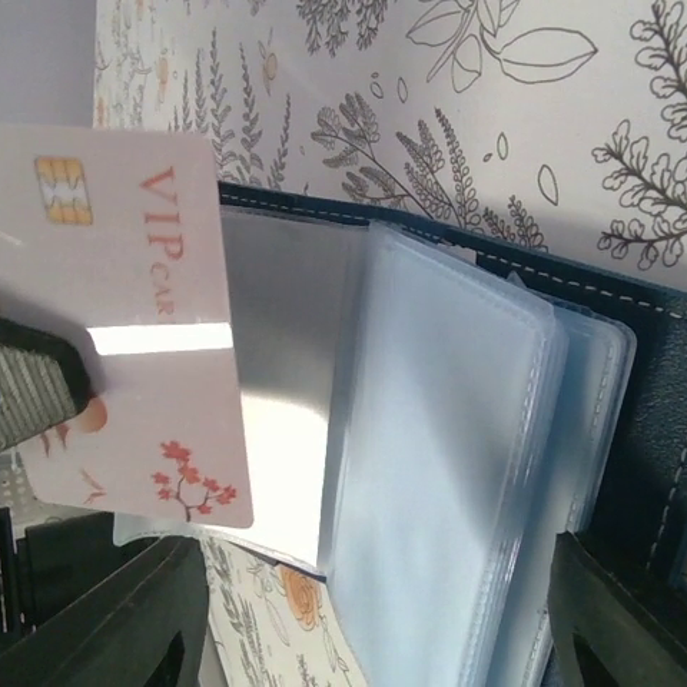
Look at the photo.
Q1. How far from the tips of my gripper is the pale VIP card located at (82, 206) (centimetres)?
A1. 7.9 cm

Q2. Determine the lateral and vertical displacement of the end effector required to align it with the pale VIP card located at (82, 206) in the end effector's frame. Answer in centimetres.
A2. left by 5.3 cm, up by 4.8 cm

